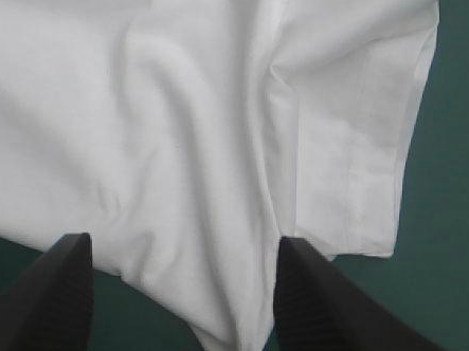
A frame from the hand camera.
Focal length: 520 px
Prompt: Is the target, the sleeve @ (370, 117), left or right of where the fingers are?
Response: right

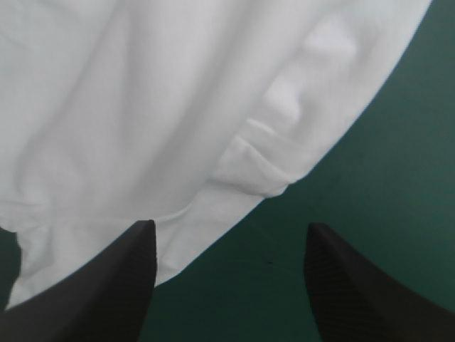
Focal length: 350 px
Prompt: Is the target, the small pleat @ (259, 167), left or right of where the fingers are?
Response: right

